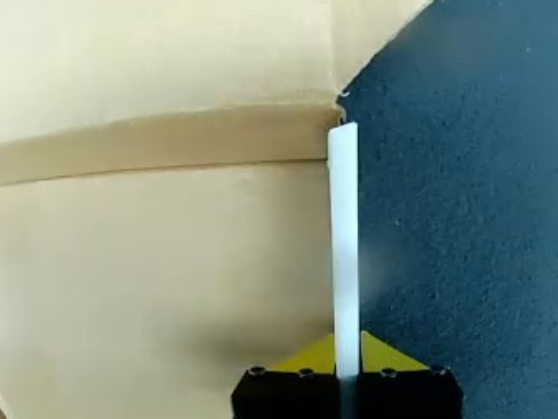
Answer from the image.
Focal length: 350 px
- What depth would a depth sensor at the camera report for the spot at pixel 477,322?
- About 3.9 in
- From this vantage point, how far off is the spot at pixel 439,242?
- About 4.1 in
- Say how far the spot at pixel 477,322 is from the spot at pixel 350,290.
- About 2.4 in
- How long would a straight line from the spot at pixel 439,242 to the spot at pixel 502,83 be?
- About 2.5 in
- Say the depth of the spot at pixel 547,179.
- About 3.8 in
